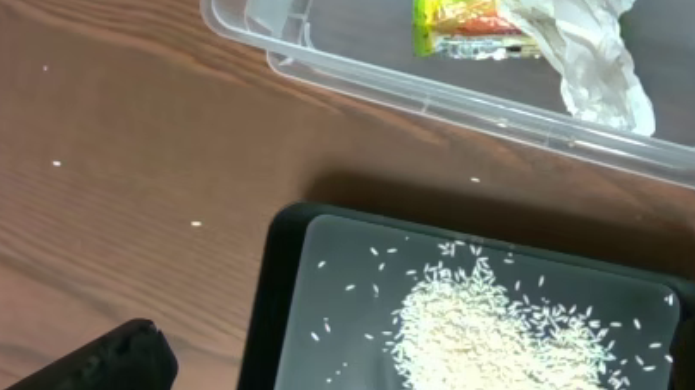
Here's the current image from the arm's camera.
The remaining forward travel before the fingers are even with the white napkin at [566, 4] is 25.3 cm.
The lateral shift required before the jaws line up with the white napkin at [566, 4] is 8.7 cm right.
